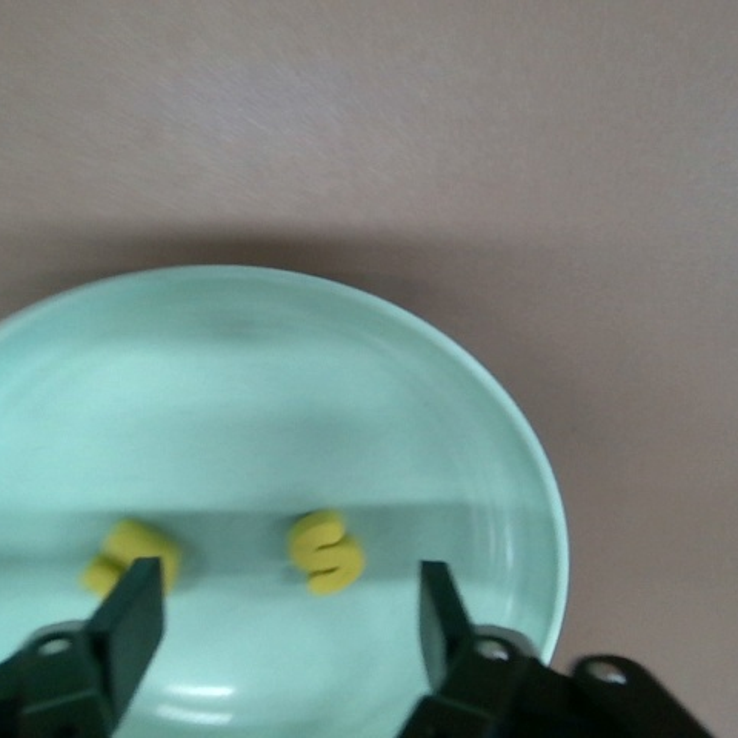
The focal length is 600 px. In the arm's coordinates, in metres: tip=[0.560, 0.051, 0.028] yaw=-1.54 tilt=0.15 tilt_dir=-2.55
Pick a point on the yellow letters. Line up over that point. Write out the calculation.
Yellow letters: pixel (326, 549)
Going straight down, the gripper lands at: (293, 548)
Error right in the image ≈ 0.011 m
Error up in the image ≈ 0.000 m
Image right, in the arm's axes = (cos(yaw), sin(yaw)) = (cos(-1.54), sin(-1.54)) = (0.031, -1.000)
Image up, in the arm's axes = (-sin(yaw), cos(yaw)) = (1.000, 0.031)
Move = error right · image right + error up · image up = 0.011 · (0.031, -1.000) + 0.000 · (1.000, 0.031) = (0.000, -0.011) m
Goal = tip + move = (0.560, 0.051) + (0.000, -0.011) = (0.560, 0.040) m
Length of the move = √(0.000² + (-0.011)²) = 0.011 m
Already lined up (within 0.02 m)? 0.011 < 0.02, so yes
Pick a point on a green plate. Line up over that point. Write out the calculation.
Green plate: pixel (6, 400)
Going straight down, the gripper lands at: (293, 548)
Error right in the image ≈ -0.077 m
Error up in the image ≈ 0.051 m
Image right, in the arm's axes = (cos(yaw), sin(yaw)) = (cos(-1.54), sin(-1.54)) = (0.031, -1.000)
Image up, in the arm's axes = (-sin(yaw), cos(yaw)) = (1.000, 0.031)
Move = error right · image right + error up · image up = -0.077 · (0.031, -1.000) + 0.051 · (1.000, 0.031) = (0.049, 0.079) m
Goal = tip + move = (0.560, 0.051) + (0.049, 0.079) = (0.609, 0.130) m
Length of the move = √(0.049² + 0.079²) = 0.093 m
Already lined up (within 0.02 m)? 0.093 ≥ 0.02, so no
